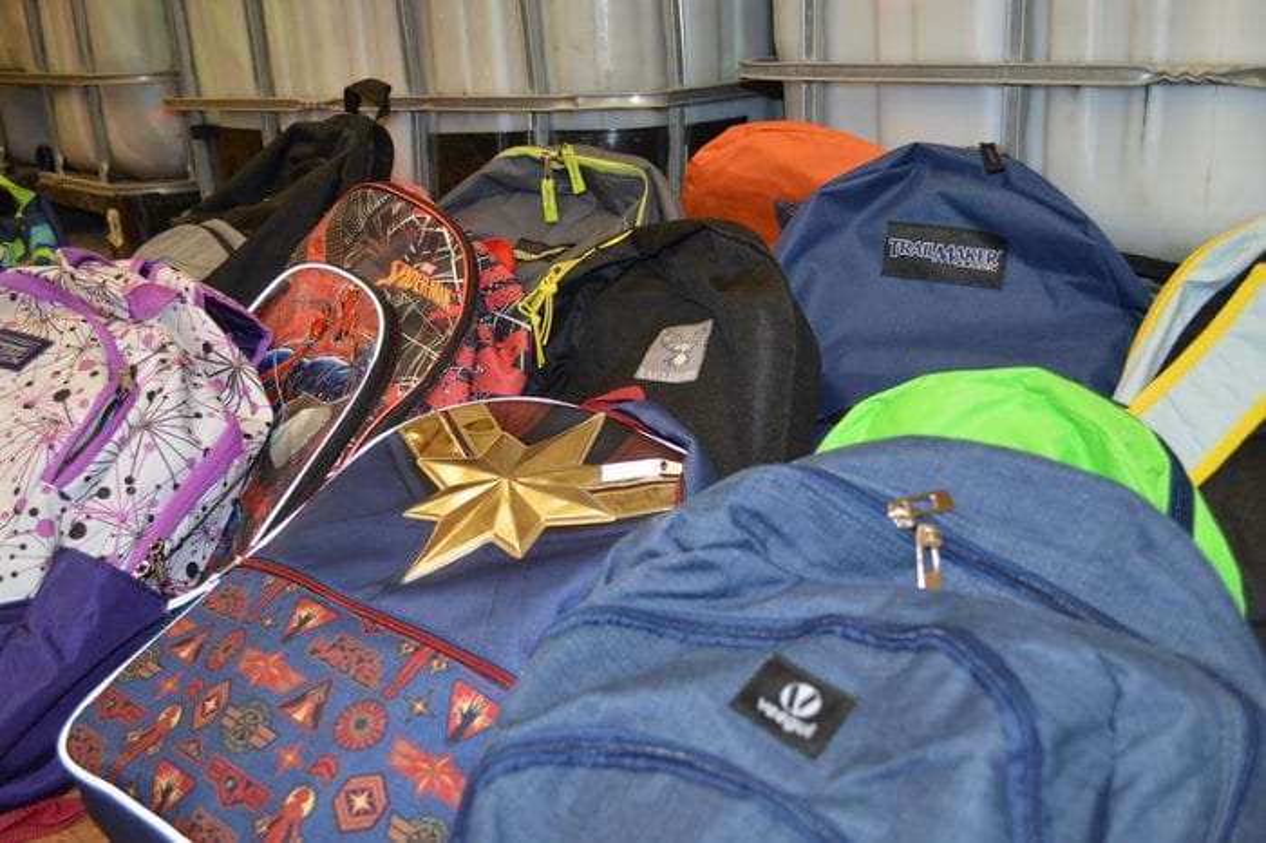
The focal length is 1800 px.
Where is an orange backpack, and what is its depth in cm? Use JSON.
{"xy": [767, 170], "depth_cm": 186.5}
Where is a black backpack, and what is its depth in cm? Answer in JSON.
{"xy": [684, 335], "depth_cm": 165.2}
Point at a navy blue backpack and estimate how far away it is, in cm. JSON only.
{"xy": [955, 274], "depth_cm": 163.8}
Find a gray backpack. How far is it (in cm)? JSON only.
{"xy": [559, 201], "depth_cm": 201.6}
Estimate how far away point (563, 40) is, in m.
2.133
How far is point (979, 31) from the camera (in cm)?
178.0
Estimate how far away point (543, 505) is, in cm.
143.1
